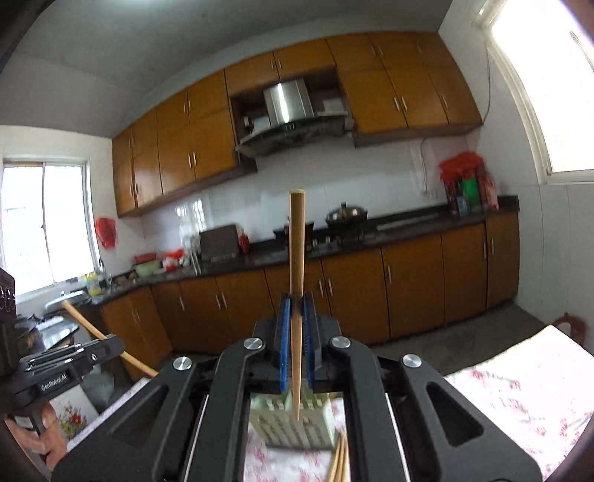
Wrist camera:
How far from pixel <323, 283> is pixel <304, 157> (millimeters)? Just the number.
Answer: 1119
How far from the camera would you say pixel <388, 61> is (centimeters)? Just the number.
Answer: 129.7
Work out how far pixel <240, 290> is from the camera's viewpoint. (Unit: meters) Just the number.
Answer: 1.542
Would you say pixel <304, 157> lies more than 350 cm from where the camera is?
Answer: No
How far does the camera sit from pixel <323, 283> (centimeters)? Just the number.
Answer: 143.3
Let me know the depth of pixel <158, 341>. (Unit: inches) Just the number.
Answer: 65.0
